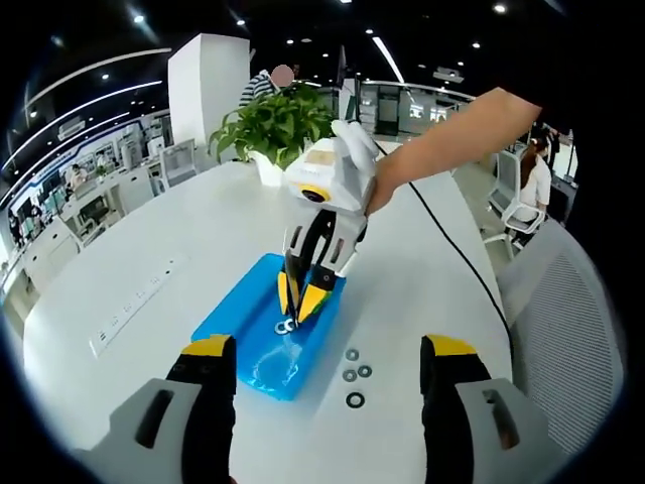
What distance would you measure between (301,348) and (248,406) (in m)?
0.096

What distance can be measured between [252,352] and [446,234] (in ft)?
1.431

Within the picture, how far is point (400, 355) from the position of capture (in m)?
0.216

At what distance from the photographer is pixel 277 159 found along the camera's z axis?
1.825ft

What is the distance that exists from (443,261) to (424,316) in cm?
13.8

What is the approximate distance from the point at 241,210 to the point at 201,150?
2696mm

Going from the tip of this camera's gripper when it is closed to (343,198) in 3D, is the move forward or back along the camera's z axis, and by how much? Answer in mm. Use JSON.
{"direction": "forward", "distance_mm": 59}

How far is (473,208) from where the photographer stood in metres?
2.251

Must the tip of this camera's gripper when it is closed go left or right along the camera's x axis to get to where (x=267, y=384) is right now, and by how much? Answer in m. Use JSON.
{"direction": "left", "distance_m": 0.067}

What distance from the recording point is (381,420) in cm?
15.2

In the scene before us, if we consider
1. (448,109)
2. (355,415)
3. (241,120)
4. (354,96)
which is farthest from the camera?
(448,109)

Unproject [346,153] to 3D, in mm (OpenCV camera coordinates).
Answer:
(16, -74, 167)

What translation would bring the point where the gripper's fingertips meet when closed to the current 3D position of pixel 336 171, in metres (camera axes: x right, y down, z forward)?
(0.004, -0.114, 0.044)

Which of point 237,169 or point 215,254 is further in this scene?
point 237,169

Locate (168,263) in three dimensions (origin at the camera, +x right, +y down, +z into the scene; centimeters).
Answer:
(-32.7, 4.3, 35.2)

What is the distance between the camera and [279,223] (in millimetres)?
469

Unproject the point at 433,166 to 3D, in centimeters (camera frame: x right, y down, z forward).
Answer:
(13.5, -9.6, 23.3)

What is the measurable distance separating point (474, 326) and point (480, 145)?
0.243 m

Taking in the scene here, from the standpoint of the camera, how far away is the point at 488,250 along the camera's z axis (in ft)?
5.087

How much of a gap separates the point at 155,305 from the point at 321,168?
1.132ft

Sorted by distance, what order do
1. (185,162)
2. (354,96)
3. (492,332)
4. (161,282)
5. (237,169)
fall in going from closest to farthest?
(492,332) < (161,282) < (237,169) < (354,96) < (185,162)

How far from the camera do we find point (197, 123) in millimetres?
2213

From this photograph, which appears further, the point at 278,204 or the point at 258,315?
the point at 278,204

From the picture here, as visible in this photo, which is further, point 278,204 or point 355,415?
point 278,204

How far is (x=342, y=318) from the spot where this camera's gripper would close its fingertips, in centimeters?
15.8

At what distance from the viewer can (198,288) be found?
30.3 centimetres

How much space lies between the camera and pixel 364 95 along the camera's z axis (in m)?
4.922
